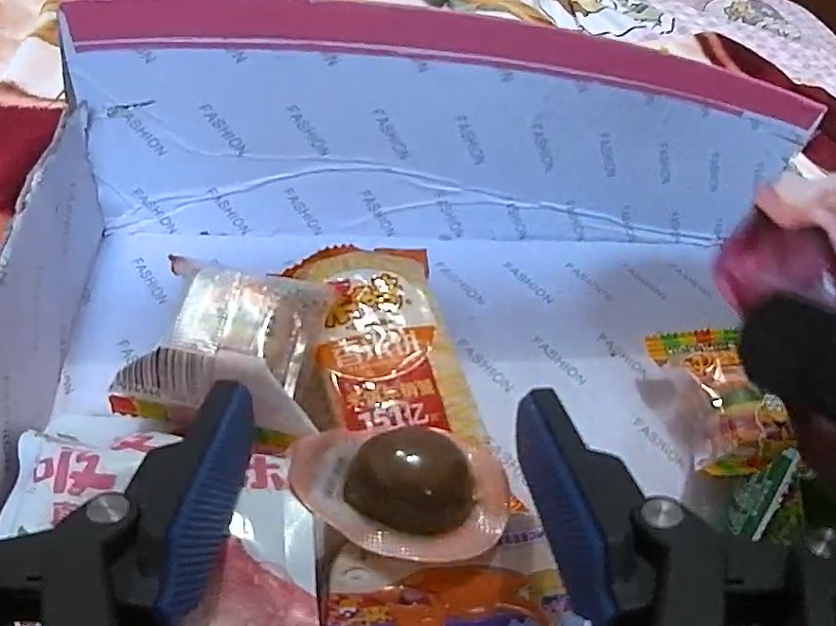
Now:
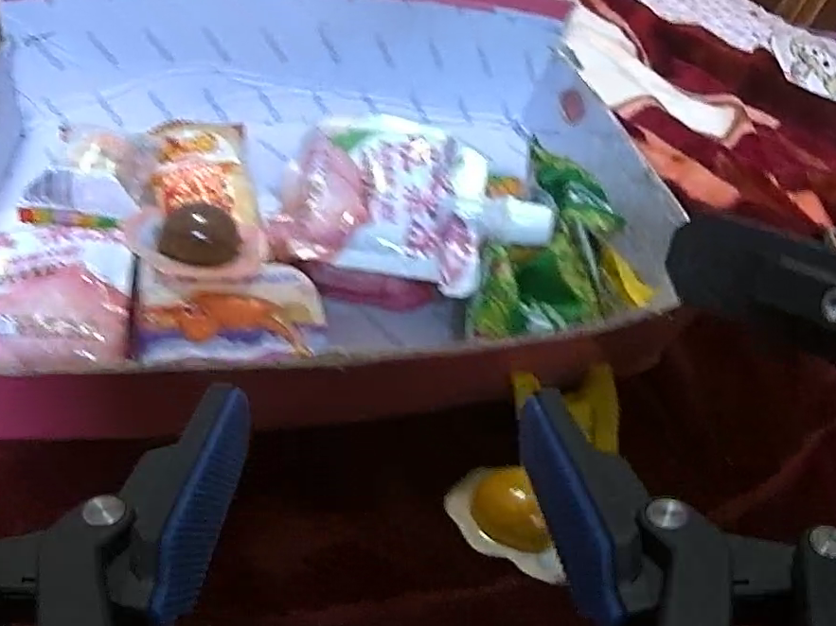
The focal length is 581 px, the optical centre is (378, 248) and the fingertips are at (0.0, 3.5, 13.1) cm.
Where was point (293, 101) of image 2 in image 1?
[482, 212]
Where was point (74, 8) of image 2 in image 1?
[185, 69]
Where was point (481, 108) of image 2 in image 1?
[694, 227]
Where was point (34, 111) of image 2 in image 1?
[122, 206]
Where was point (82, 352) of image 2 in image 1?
out of view
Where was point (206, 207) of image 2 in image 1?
[415, 433]
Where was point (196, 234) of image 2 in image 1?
[416, 489]
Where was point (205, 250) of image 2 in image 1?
[429, 511]
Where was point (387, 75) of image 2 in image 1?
[604, 185]
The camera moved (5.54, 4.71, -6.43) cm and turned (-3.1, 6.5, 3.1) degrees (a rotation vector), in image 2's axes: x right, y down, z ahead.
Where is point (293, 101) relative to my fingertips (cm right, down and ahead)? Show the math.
Same point in image 1: (482, 212)
Lens distortion: small
Corrected for the turn = (482, 212) rotated by (3.1, -6.5, -3.1) degrees = (412, 177)
Shift in x = 412 − 293 = 119 px
Pixels from centre = 412 − 378 = 34 px
Depth = (focal length × move right − pixels from centre × move ahead) ÷ shift = (581 × 5.54 − 34 × (-6.43)) ÷ 119 = (3218.74 − (-218.62)) ÷ 119 = 3437.36 ÷ 119 = 28.9 cm
Right of the camera ≈ -4.3 cm
Down from the camera ≈ -7.5 cm
Offset = (right, down, depth) − fingertips = (-4.3, -7.5, 28.9) − (0.0, 3.5, 13.1) = (-4.3, -11.0, 15.8) cm
Would closing now pinch that exact spot? no
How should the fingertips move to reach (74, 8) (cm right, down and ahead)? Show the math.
Same point in image 1: (185, 69)
Lens distortion: too large to triangulate
Depth ≈ 21.1 cm
Right of the camera ≈ -13.2 cm
Down from the camera ≈ -10.4 cm
Offset = (right, down, depth) − fingertips = (-13.2, -10.4, 21.1) − (0.0, 3.5, 13.1) = (-13.2, -13.9, 8.0) cm
Would closing now pinch that exact spot? no
